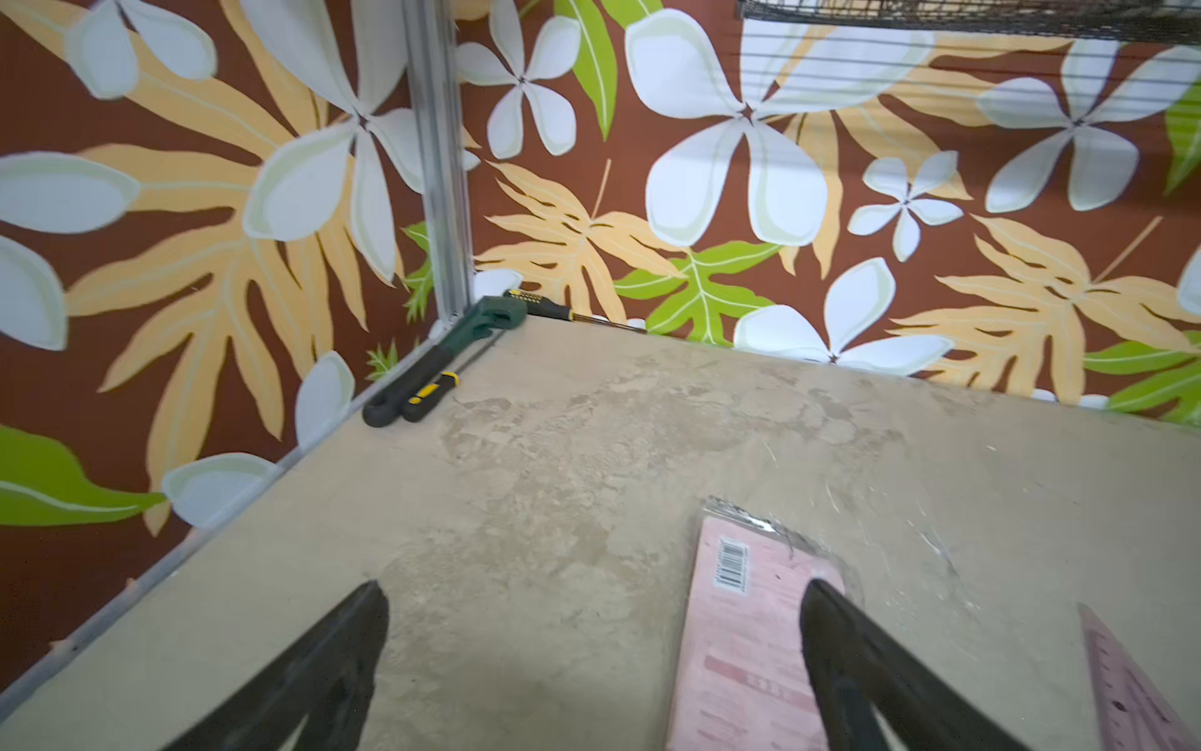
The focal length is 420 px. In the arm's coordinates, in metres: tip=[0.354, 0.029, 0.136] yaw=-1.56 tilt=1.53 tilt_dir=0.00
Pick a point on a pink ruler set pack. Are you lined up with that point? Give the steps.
Pink ruler set pack: at (748, 637)
Where the gripper would land if lowered straight down: below the image
Offset right in the image ≈ 0.087 m
Offset up in the image ≈ 0.066 m
Image right, in the arm's axes = (cos(yaw), sin(yaw)) = (cos(-1.56), sin(-1.56)) = (0.011, -1.000)
Image up, in the arm's axes = (-sin(yaw), cos(yaw)) = (1.000, 0.011)
Move = offset right × image right + offset up × image up = 0.087 × (0.011, -1.000) + 0.066 × (1.000, 0.011) = (0.067, -0.086) m
Target = tip + move = (0.354, 0.029) + (0.067, -0.086) = (0.421, -0.057) m
Distance to move = √(0.067² + (-0.086)²) = 0.109 m
Lined up (within 0.02 m)? 0.109 ≥ 0.02, so no
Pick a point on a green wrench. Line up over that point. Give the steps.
Green wrench: at (448, 357)
Where the gripper would land if lowered straight down: below the image
Offset right in the image ≈ -0.131 m
Offset up in the image ≈ 0.295 m
Image right, in the arm's axes = (cos(yaw), sin(yaw)) = (cos(-1.56), sin(-1.56)) = (0.011, -1.000)
Image up, in the arm's axes = (-sin(yaw), cos(yaw)) = (1.000, 0.011)
Move = offset right × image right + offset up × image up = -0.131 × (0.011, -1.000) + 0.295 × (1.000, 0.011) = (0.294, 0.134) m
Target = tip + move = (0.354, 0.029) + (0.294, 0.134) = (0.648, 0.163) m
Distance to move = √(0.294² + 0.134²) = 0.323 m
Already lined up (within 0.02 m)? 0.323 ≥ 0.02, so no
